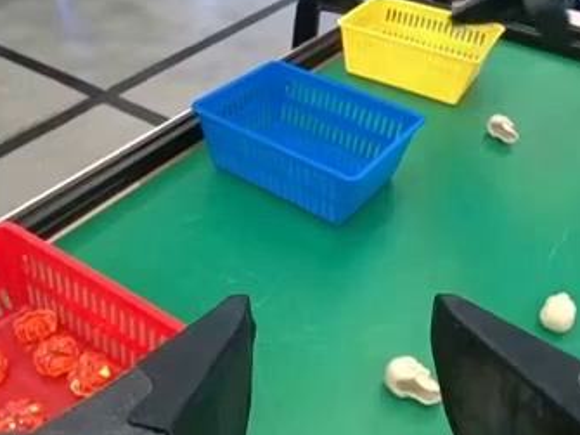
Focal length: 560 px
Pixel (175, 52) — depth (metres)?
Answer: Looks like 2.245 m.
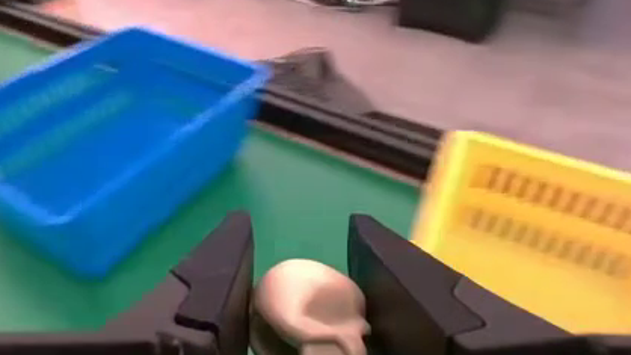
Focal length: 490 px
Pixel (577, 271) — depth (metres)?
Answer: Looks like 0.261 m.
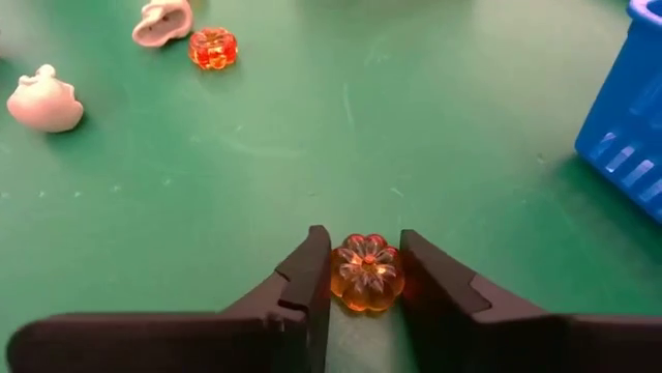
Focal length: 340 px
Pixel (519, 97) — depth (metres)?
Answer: Looks like 0.155 m.
